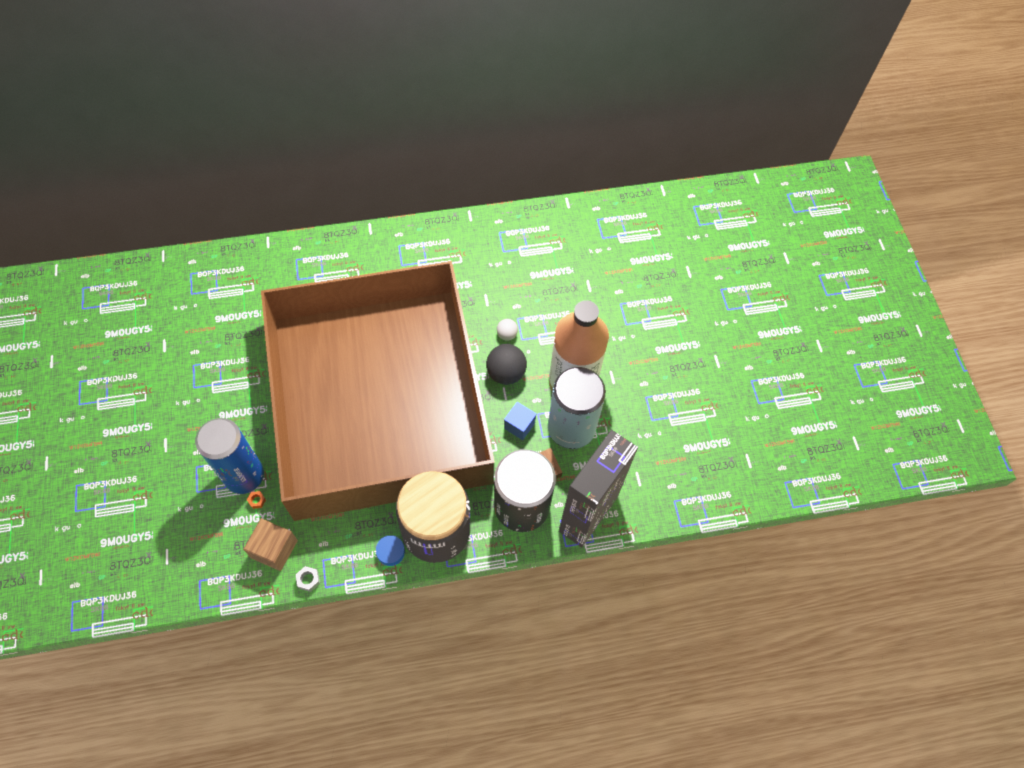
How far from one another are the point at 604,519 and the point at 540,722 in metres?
0.87

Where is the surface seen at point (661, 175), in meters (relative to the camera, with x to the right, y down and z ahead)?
(0.262, -0.365, 1.559)

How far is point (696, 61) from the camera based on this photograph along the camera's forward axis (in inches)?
52.20

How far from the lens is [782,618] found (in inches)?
77.20

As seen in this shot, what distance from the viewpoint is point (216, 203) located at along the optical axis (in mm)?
1416

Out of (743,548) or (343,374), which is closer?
(343,374)

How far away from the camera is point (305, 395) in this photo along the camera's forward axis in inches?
48.29

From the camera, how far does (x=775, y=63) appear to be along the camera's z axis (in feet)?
4.46

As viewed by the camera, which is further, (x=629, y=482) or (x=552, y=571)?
(x=552, y=571)

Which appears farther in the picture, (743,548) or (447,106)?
(743,548)

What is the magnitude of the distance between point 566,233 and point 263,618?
1122mm

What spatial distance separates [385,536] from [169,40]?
2.254ft

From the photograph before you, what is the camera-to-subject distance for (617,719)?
6.101ft

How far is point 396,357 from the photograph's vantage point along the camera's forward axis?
1.26m

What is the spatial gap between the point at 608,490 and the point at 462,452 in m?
0.26

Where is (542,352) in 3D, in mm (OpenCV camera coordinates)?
(44, -45, 1269)

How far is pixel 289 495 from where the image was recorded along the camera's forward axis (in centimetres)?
112.4
